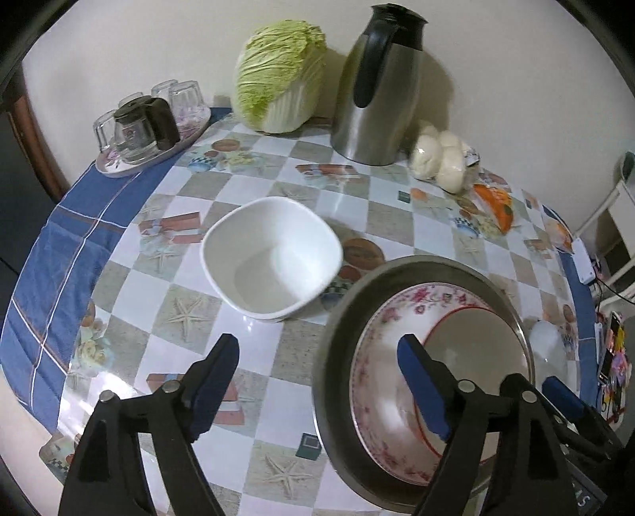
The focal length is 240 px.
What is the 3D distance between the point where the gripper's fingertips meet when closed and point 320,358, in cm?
3.9

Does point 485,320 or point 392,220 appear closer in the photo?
point 485,320

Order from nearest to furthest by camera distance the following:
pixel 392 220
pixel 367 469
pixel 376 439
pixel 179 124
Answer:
pixel 367 469 → pixel 376 439 → pixel 392 220 → pixel 179 124

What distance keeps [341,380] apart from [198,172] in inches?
13.49

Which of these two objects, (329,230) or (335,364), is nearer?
(335,364)

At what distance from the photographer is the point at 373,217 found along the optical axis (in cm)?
30.5

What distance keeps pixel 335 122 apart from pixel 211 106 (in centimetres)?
32.8

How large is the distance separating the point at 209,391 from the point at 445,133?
493mm

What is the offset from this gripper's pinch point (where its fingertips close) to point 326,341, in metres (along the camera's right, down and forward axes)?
(0.007, 0.014, 0.037)

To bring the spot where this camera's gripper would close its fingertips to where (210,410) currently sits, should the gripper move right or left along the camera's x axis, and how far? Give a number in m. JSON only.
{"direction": "left", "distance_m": 0.039}

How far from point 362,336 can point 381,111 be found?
314 millimetres

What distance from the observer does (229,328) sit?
0.221m

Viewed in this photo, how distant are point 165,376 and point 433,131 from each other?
525mm

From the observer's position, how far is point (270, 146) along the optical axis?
36.6 cm

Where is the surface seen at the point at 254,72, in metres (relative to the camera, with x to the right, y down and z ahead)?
(-0.090, -0.292, 0.258)

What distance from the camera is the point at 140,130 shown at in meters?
0.285

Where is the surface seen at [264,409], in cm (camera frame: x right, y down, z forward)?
(-4.6, 12.2, 18.7)

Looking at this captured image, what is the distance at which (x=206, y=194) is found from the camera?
297mm

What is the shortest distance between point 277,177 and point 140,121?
0.904 feet

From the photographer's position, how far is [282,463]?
164 millimetres

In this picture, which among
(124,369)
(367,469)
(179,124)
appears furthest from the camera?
(179,124)

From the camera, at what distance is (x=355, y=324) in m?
0.179

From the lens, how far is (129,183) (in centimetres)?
29.9

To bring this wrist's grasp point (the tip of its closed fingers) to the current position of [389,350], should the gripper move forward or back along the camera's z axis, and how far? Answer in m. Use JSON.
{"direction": "forward", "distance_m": 0.067}

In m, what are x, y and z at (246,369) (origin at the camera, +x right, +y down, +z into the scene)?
(-0.064, 0.089, 0.204)

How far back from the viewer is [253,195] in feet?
1.000

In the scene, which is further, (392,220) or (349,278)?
(392,220)
